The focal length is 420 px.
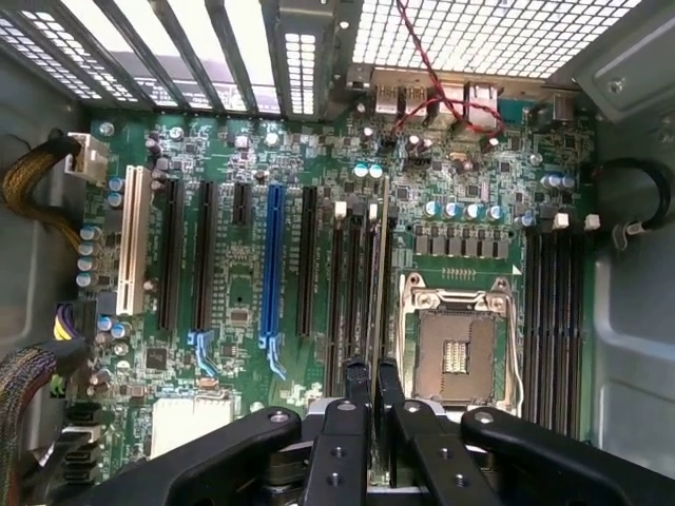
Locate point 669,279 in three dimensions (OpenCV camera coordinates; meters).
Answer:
(0.176, 0.012, 0.217)

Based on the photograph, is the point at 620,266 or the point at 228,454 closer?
the point at 228,454

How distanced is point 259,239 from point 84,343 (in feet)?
0.353

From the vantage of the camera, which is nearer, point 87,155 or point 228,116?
point 87,155

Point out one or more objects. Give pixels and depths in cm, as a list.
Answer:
- bare processor socket (459, 343): 25.9 cm
- green motherboard (232, 306): 25.3 cm

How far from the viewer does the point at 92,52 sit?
0.187 metres

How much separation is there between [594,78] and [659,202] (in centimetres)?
7.5

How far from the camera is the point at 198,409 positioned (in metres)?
0.241

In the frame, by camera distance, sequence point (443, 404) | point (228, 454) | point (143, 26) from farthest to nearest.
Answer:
1. point (443, 404)
2. point (143, 26)
3. point (228, 454)

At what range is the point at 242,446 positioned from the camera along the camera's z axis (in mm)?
89

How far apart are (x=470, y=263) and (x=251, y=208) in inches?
5.57

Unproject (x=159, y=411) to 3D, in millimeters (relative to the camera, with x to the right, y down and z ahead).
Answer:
(-101, 88, 236)

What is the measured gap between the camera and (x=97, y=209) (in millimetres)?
249

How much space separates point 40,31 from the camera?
17.2cm

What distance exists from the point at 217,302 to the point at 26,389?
104mm

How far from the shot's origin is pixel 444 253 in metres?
0.259

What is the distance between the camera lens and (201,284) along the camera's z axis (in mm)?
243

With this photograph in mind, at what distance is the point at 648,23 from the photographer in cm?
17.2
